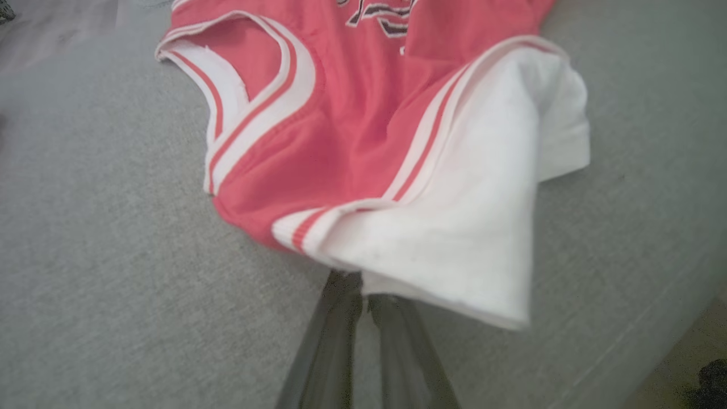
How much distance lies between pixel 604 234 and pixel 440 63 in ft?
0.335

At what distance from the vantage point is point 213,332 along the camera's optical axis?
9.6 cm

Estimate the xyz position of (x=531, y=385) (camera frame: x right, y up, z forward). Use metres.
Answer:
(0.057, -0.064, 0.090)

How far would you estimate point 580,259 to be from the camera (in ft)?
0.353

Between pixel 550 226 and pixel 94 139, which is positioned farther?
pixel 94 139

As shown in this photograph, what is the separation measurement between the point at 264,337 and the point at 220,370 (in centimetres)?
1.7

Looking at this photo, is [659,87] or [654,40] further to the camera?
[654,40]

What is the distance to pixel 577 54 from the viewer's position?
162 mm

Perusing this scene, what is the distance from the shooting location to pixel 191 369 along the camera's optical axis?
0.296 feet

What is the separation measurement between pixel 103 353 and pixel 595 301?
181mm

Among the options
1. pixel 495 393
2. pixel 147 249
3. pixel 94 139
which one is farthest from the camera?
pixel 94 139

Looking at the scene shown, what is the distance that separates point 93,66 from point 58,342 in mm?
207

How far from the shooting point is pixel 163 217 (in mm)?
119

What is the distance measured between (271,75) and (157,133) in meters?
0.069

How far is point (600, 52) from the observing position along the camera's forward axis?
0.162 metres

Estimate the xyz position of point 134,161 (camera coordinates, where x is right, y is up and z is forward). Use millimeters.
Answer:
(-114, 18, 137)

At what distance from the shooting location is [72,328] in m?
0.098

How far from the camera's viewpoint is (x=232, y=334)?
0.313 feet

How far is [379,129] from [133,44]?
0.228m

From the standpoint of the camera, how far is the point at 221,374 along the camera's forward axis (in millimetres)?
90

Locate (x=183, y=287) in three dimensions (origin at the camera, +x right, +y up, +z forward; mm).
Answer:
(-67, -35, 104)

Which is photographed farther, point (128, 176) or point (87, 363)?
point (128, 176)

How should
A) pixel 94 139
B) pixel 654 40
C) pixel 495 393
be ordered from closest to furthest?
pixel 495 393 → pixel 94 139 → pixel 654 40
